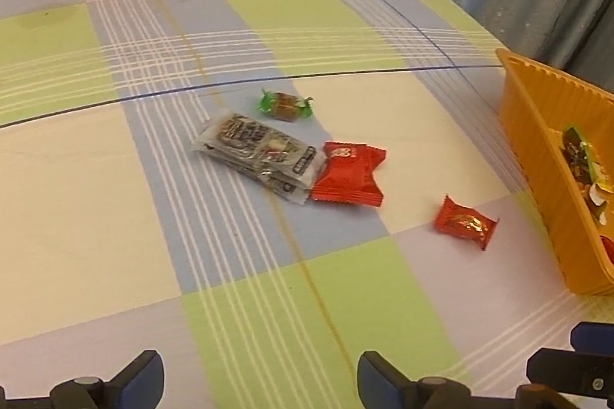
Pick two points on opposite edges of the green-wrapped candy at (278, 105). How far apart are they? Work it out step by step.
True size ≈ 4.3 cm
Edge pixels: (258, 102), (312, 112)
Apparent size = √((312 − 258)² + (112 − 102)²) = 55 px
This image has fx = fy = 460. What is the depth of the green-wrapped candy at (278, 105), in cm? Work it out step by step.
Depth = focal length × true size ÷ apparent size = 460 × 4.3 ÷ 55 = 36.0 cm
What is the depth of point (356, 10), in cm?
49.2
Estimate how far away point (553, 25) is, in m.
1.080
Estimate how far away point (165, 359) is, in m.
0.234
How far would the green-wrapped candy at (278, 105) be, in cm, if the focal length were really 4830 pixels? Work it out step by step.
Depth = focal length × true size ÷ apparent size = 4830 × 4.3 ÷ 55 = 377.6 cm
